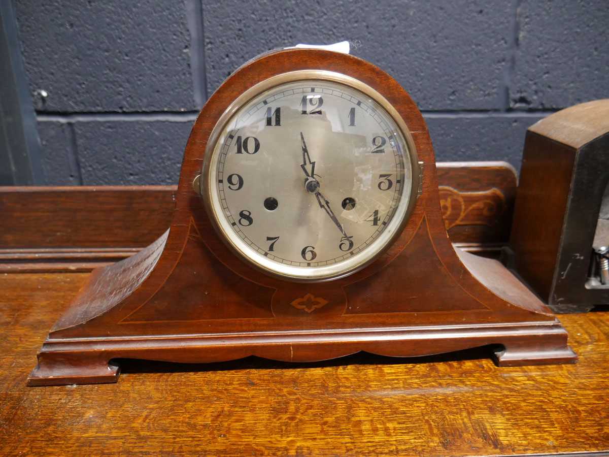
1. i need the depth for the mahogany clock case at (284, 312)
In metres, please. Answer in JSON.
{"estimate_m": 0.596}
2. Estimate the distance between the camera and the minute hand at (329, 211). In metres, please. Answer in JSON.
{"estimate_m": 0.572}
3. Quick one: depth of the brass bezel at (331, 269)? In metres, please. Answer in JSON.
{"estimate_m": 0.581}
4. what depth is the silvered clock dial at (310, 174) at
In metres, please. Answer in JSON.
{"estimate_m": 0.560}
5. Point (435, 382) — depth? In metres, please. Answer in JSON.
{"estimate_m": 0.588}
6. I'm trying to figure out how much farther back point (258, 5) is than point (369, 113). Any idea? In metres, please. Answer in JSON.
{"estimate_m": 0.202}
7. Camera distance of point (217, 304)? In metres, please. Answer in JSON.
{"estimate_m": 0.591}
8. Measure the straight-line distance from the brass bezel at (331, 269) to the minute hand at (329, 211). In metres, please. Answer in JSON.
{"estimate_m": 0.047}
